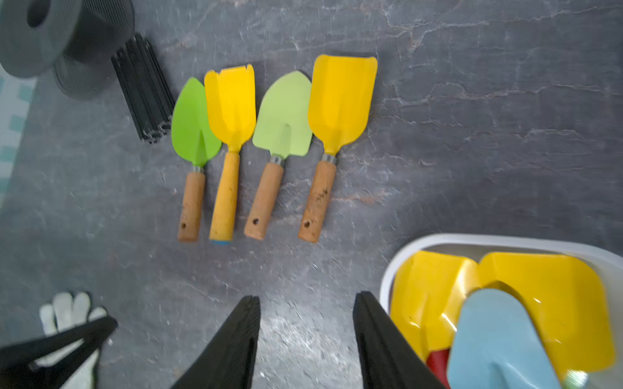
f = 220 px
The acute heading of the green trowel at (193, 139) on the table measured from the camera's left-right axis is 74 degrees.
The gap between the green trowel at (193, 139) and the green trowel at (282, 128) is 55 mm.
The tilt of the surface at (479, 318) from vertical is 78 degrees.
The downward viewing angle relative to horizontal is 76 degrees.
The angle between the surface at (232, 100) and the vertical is 73 degrees.
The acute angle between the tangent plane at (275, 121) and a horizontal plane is 7 degrees.
